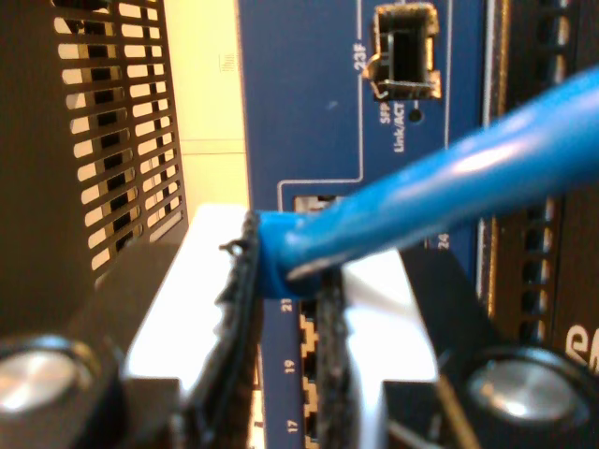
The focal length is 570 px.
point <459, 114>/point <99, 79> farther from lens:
point <99, 79>
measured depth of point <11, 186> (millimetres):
283
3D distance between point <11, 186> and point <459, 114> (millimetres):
249
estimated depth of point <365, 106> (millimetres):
106
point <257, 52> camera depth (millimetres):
105
